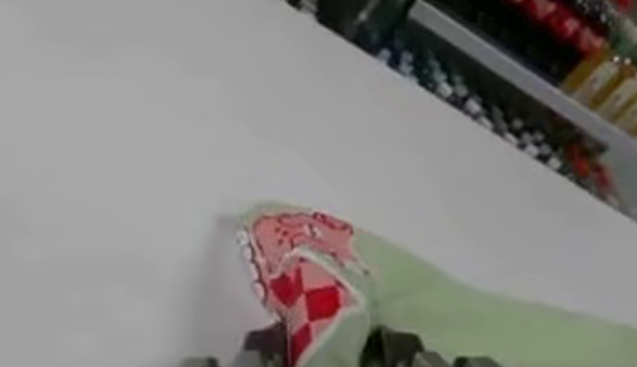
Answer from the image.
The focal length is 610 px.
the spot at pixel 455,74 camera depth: 146.6 centimetres
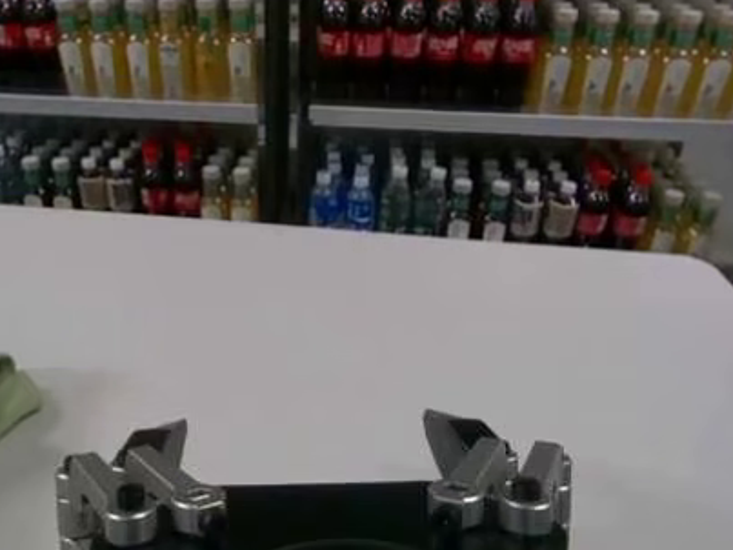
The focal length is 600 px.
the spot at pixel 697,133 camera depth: 124.3 centimetres
